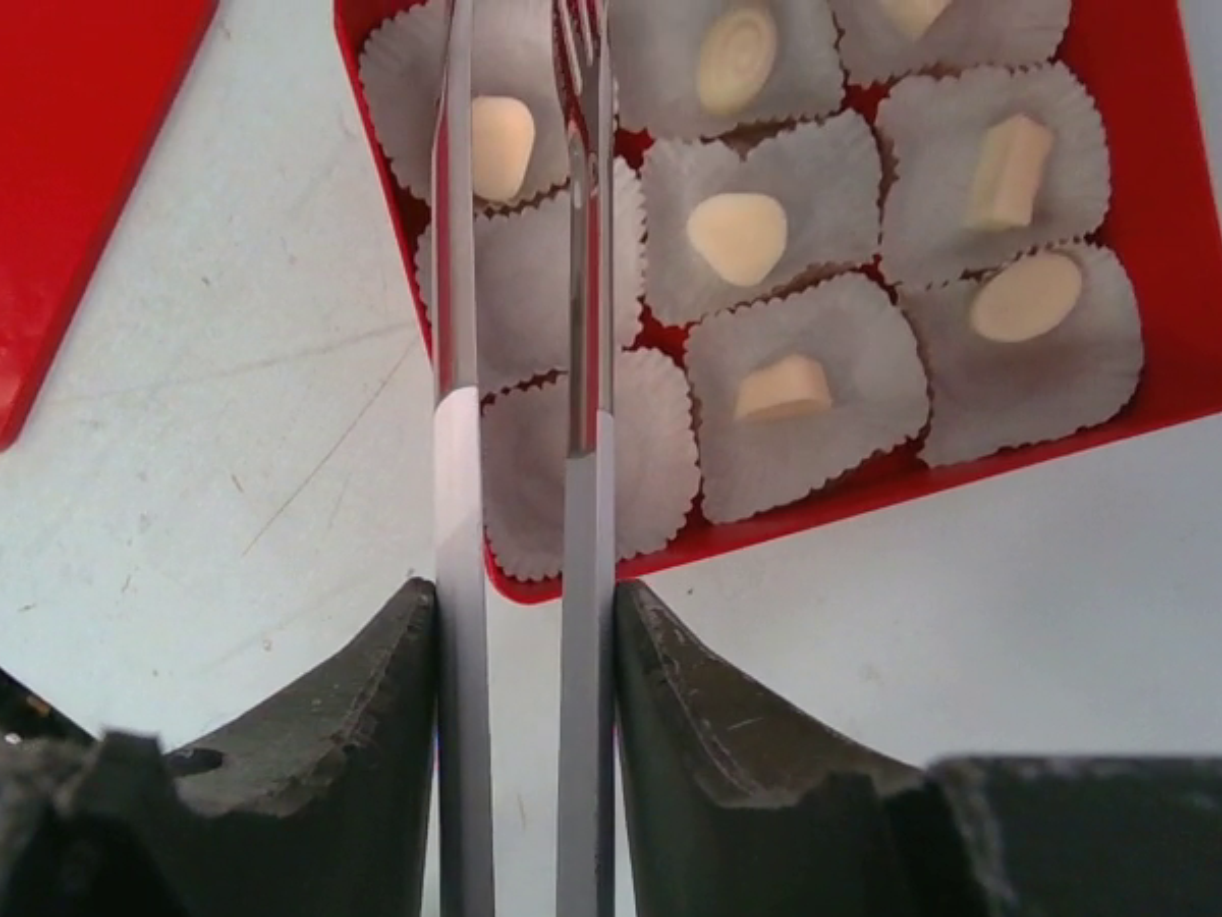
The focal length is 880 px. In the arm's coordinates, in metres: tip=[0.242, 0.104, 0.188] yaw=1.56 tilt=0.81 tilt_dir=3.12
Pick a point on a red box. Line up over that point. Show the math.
Red box: at (1123, 51)
Going straight down, the gripper lands at: (526, 504)
Error right in the picture ≈ 0.197 m
Error up in the picture ≈ 0.149 m
Picture right, in the arm's axes = (cos(yaw), sin(yaw)) = (cos(1.56), sin(1.56)) = (0.011, 1.000)
Picture up, in the arm's axes = (-sin(yaw), cos(yaw)) = (-1.000, 0.011)
Move = error right · picture right + error up · picture up = 0.197 · (0.011, 1.000) + 0.149 · (-1.000, 0.011) = (-0.147, 0.199) m
Target = tip + move = (0.242, 0.104) + (-0.147, 0.199) = (0.095, 0.303) m
Length of the move = √((-0.147)² + 0.199²) = 0.247 m
Lined up before the move (within 0.02 m)? 0.247 ≥ 0.02, so no
